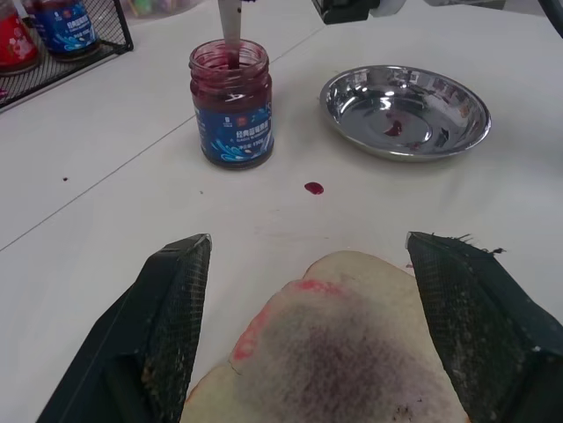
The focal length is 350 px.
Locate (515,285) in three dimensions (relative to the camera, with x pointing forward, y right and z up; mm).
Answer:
(67, 46, -13)

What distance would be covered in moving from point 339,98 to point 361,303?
0.211m

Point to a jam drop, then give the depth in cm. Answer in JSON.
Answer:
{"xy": [314, 188], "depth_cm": 26.4}

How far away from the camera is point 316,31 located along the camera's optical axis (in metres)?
0.466

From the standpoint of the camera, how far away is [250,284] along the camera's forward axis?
20.8 cm

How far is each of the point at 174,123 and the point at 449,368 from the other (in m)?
0.305

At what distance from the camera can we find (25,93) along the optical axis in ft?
1.155

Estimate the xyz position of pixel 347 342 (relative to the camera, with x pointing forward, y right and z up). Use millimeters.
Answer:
(170, 33, -61)

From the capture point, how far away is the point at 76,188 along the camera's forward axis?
0.879 ft

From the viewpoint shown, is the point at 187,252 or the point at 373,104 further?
the point at 373,104

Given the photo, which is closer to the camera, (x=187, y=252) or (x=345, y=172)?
(x=187, y=252)

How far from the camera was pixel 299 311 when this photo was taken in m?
0.180

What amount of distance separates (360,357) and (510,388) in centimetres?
11.1

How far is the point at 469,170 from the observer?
27.8 centimetres

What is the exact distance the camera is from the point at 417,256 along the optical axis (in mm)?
102

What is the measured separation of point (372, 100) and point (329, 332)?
0.243 m

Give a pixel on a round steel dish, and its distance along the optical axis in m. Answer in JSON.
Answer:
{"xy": [431, 96], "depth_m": 0.325}

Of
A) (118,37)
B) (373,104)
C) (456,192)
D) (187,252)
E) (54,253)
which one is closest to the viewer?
(187,252)

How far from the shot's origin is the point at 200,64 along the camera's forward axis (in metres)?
0.219
